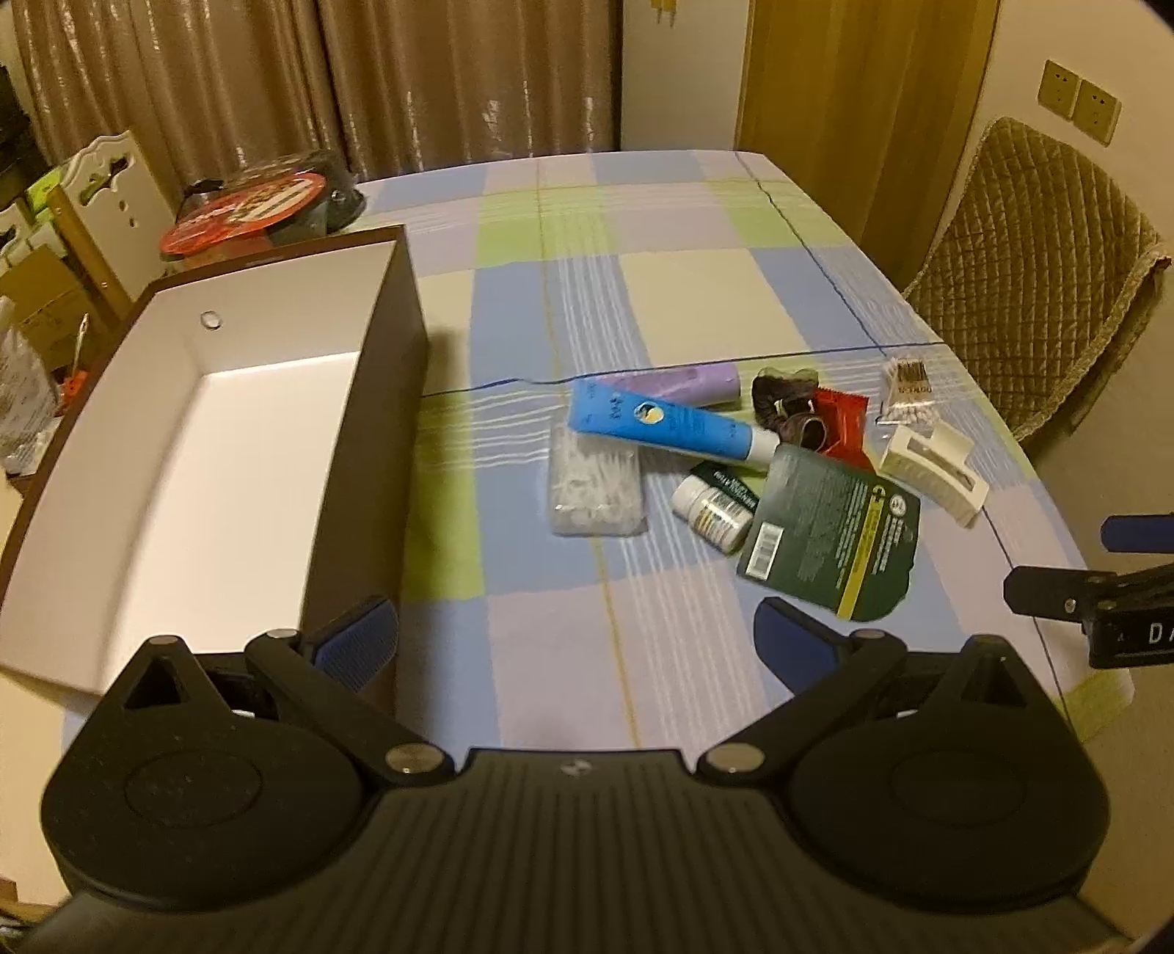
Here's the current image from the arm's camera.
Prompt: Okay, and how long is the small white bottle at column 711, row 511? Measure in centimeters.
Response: Approximately 5.1 centimeters

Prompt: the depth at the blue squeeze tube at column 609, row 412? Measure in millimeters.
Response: Approximately 338 millimeters

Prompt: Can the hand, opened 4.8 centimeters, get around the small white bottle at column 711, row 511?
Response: Yes

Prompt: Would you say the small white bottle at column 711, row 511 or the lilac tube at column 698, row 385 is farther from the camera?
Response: The lilac tube

